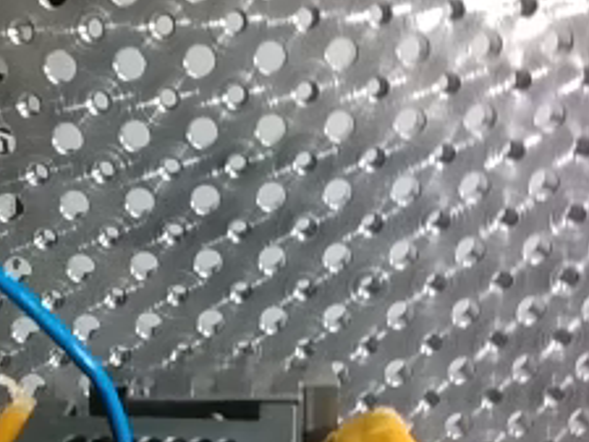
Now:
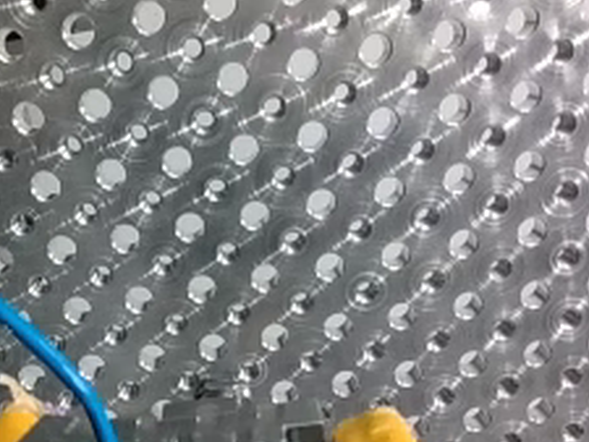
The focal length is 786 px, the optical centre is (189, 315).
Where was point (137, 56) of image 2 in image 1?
[178, 21]
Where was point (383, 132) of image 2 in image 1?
[408, 131]
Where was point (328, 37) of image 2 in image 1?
[369, 31]
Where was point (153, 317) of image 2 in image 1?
[155, 285]
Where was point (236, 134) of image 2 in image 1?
[265, 113]
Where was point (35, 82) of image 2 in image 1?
[72, 33]
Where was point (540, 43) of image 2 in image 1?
[570, 66]
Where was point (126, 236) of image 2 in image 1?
[141, 201]
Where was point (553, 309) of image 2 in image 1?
[546, 327]
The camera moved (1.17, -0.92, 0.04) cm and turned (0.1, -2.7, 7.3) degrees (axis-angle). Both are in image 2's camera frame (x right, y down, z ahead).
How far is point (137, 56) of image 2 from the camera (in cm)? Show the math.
In image 1: (178, 21)
Lens distortion: small
Without the rotation = (178, 21) rotated by (-0.1, 2.7, -7.3) degrees = (178, 24)
Disparity in x = 178 − 137 = 41 px
Pixels from centre = 178 − 189 = -11 px
Depth = (focal length × move right − pixels from centre × move ahead) ÷ disparity = (786 × 1.17 − (-11) × 0.04) ÷ 41 = (919.62 − (-0.44)) ÷ 41 = 920.06 ÷ 41 = 22.4 cm
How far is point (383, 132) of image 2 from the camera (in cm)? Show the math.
In image 1: (408, 131)
Lens distortion: small
Without the rotation = (408, 131) rotated by (-0.1, 2.7, -7.3) degrees = (423, 101)
Disparity in x = 423 − 383 = 40 px
Pixels from centre = 423 − 189 = 234 px
Depth = (focal length × move right − pixels from centre × move ahead) ÷ disparity = (786 × 1.17 − 234 × 0.04) ÷ 40 = (919.62 − 9.36) ÷ 40 = 910.26 ÷ 40 = 22.8 cm
